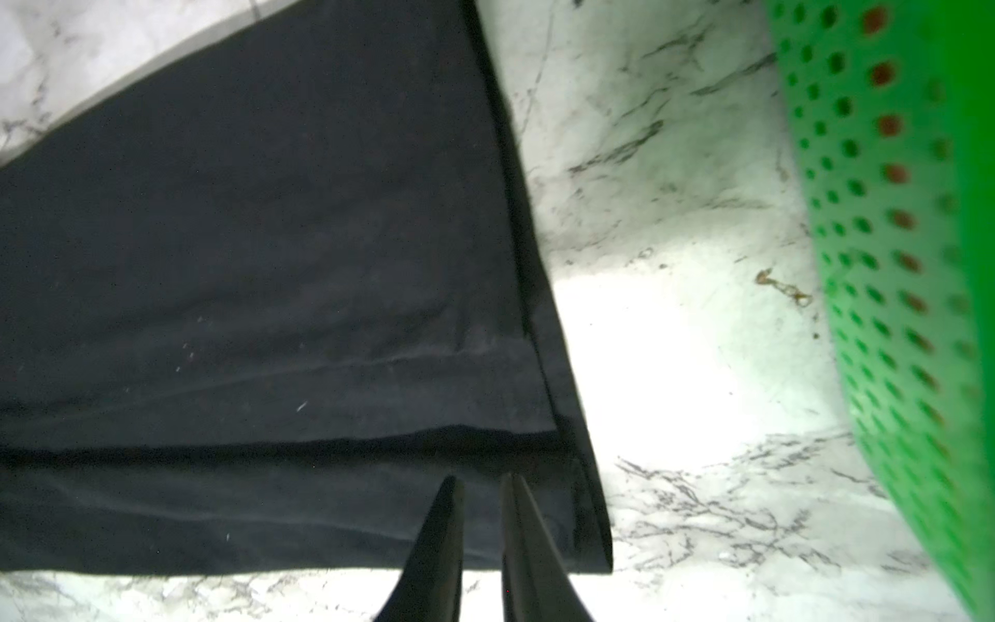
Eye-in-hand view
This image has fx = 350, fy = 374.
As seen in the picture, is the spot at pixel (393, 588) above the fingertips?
no
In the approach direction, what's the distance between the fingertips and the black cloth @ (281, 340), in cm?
roughly 7.0 centimetres
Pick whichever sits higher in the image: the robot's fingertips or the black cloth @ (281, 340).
the black cloth @ (281, 340)
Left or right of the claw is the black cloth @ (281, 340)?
left
